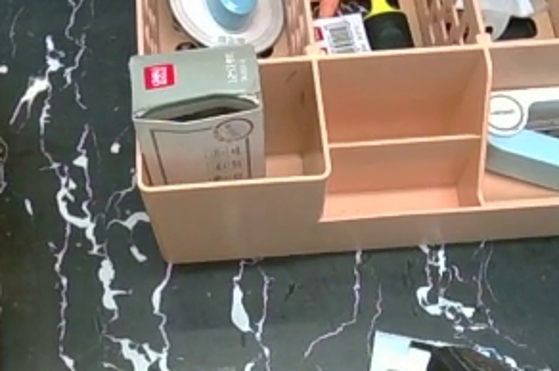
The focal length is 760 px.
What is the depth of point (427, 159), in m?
0.377
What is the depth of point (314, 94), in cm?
34.7
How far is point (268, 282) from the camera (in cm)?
40.4
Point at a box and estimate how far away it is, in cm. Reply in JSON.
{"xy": [198, 113], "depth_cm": 32.2}
